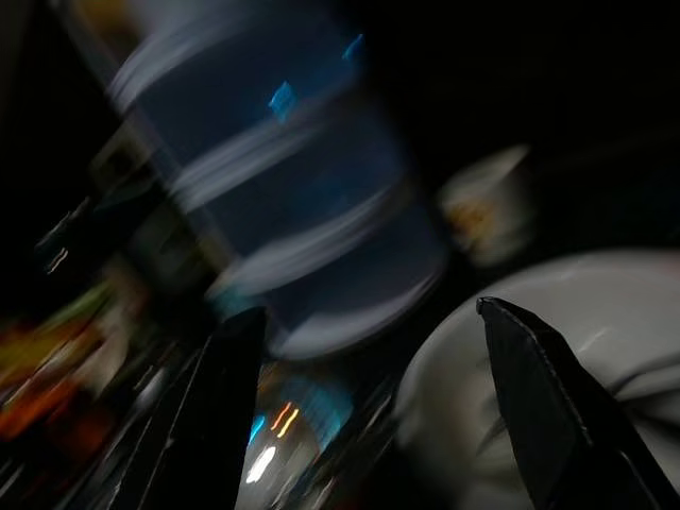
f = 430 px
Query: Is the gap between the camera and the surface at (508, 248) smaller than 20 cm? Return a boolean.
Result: False
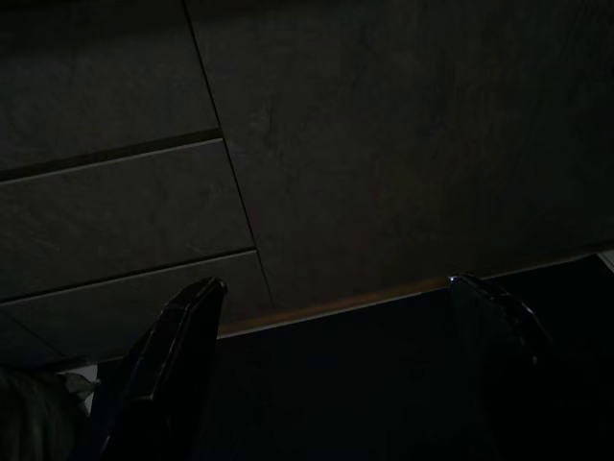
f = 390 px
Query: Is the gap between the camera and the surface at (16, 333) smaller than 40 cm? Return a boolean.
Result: False
